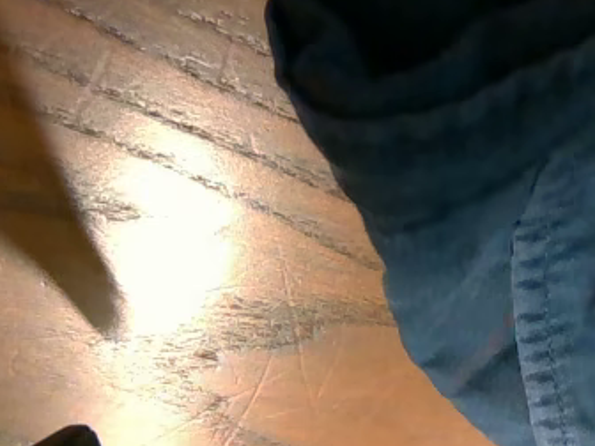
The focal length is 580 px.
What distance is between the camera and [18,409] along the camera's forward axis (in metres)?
0.118

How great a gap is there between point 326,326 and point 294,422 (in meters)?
0.032

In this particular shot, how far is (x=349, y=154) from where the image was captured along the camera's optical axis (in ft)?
0.288

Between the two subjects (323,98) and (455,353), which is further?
(455,353)

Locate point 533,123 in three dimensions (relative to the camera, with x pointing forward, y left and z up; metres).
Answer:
(0.088, -0.037, 0.016)

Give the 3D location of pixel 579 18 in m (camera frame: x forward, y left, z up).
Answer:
(0.080, -0.041, 0.029)

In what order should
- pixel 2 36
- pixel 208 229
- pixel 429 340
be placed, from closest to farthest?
pixel 2 36, pixel 208 229, pixel 429 340

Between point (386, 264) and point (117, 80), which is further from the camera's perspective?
point (386, 264)

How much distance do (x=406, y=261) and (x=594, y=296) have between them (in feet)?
0.135

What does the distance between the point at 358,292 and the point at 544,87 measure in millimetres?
49

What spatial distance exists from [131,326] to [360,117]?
57mm

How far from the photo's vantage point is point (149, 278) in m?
0.101

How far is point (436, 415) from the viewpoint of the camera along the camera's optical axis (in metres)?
0.139

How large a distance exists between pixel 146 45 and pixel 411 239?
0.172 feet

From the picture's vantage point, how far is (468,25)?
79mm

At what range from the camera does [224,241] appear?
0.322 feet

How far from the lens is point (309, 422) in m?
0.133

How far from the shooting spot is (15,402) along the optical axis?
11.6cm

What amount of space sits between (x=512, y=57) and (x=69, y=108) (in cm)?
6.2

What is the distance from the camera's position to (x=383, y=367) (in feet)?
0.406

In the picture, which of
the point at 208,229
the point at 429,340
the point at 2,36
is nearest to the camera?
the point at 2,36

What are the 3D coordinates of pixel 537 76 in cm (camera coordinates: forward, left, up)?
(8.3, -3.6, 2.2)

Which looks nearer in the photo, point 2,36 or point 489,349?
point 2,36
